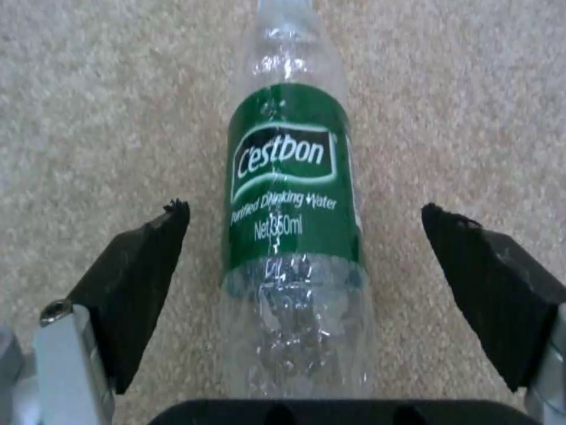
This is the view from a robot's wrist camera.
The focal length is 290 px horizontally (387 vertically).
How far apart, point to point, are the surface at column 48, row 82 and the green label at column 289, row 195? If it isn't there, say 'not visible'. ~169 mm
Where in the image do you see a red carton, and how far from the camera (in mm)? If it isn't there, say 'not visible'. not visible
